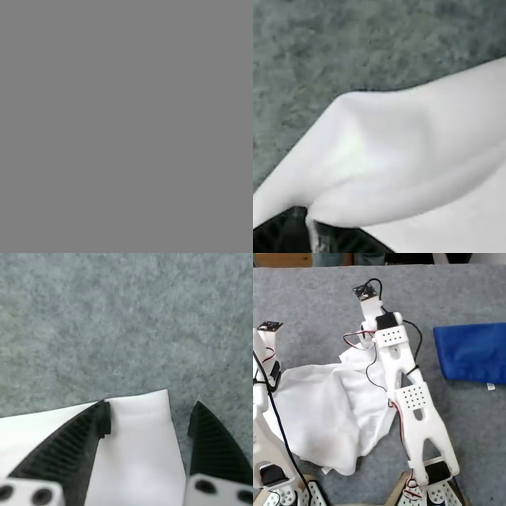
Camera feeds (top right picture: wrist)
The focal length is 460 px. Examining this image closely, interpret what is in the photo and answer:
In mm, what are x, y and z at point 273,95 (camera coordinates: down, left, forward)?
(-7, 26, 110)

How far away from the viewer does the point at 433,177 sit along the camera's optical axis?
122mm

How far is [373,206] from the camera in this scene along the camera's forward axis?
0.123 m

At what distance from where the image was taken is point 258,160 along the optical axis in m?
0.117

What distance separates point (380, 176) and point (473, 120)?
1.07 inches

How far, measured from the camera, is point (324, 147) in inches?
4.56

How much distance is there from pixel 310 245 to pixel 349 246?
1.2 centimetres

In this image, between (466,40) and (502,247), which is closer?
(466,40)

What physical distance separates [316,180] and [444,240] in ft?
0.136

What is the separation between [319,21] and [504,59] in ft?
0.147

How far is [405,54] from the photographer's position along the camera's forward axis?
0.361 feet

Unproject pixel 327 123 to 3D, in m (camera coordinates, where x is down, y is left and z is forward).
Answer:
(-0.001, 0.013, 0.114)

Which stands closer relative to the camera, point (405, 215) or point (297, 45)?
point (297, 45)

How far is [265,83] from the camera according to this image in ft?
0.354

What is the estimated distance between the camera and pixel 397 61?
11.0cm

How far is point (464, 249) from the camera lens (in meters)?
0.134

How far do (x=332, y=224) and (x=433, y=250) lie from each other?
1.23 inches

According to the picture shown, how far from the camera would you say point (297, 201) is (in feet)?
0.399

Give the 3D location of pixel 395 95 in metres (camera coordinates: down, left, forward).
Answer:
(-0.008, -0.004, 0.113)

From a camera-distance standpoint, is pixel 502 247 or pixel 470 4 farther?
pixel 502 247
